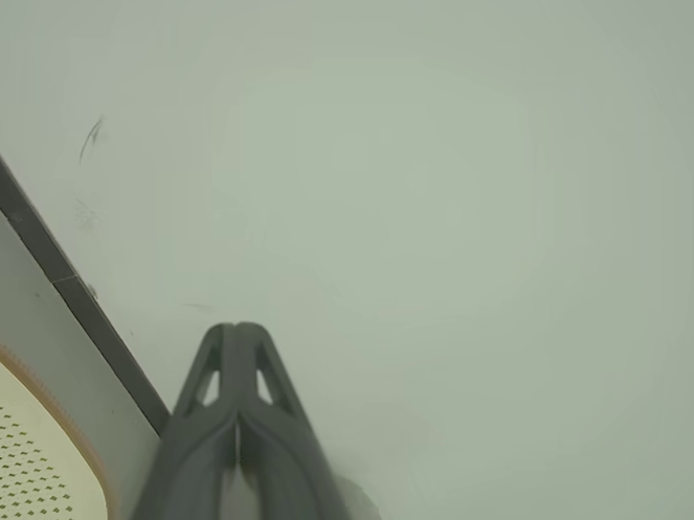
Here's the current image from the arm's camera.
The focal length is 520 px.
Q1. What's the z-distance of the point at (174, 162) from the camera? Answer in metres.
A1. Approx. 0.542 metres

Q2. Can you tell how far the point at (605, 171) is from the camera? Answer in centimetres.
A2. Approx. 54.1 centimetres

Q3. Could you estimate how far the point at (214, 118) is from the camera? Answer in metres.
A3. Approx. 0.515 metres

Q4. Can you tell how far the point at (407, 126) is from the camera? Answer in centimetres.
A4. Approx. 51.9 centimetres

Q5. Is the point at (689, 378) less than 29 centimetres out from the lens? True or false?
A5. False

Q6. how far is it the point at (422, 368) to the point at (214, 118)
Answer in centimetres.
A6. Approx. 41.0 centimetres

